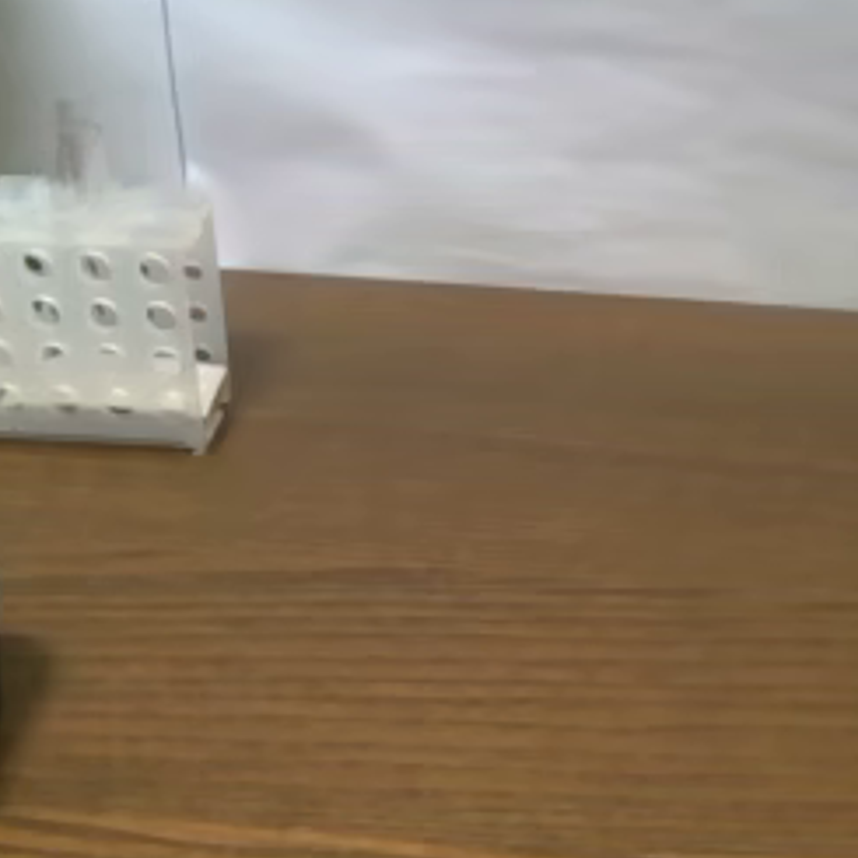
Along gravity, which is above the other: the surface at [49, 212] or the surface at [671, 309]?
the surface at [49, 212]

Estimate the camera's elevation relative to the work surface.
252 millimetres

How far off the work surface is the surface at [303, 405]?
0 millimetres

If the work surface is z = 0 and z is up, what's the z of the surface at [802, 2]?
155 millimetres

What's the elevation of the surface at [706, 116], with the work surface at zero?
98 millimetres

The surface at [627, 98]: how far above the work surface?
104 millimetres

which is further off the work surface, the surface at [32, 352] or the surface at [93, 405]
the surface at [32, 352]

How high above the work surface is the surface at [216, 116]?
82 millimetres

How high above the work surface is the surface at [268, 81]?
101 millimetres

